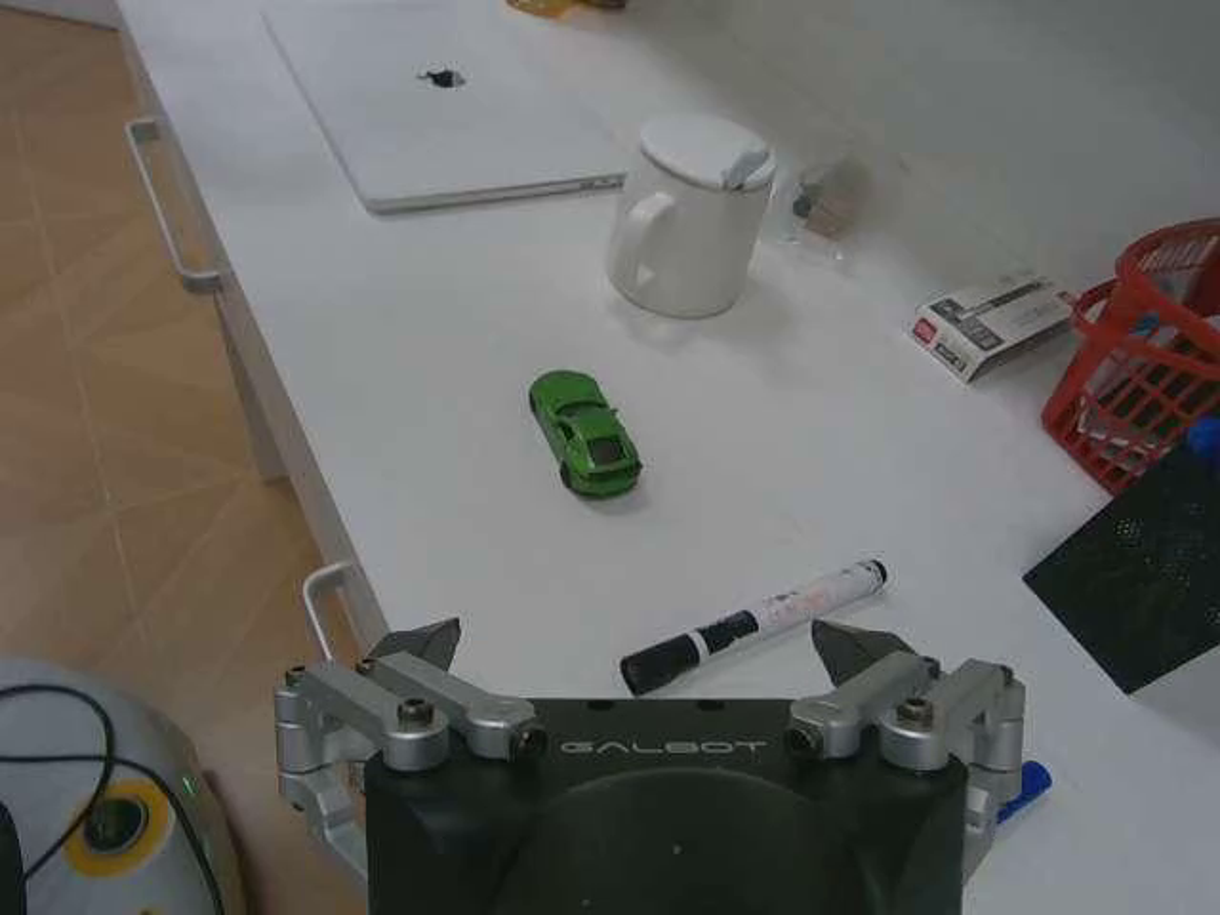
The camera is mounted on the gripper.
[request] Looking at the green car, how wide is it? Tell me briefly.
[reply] Somewhere near 3.8 cm.
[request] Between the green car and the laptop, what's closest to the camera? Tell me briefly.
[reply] The green car sits closer.
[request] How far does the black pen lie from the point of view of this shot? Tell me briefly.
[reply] Depth: 33.3 cm.
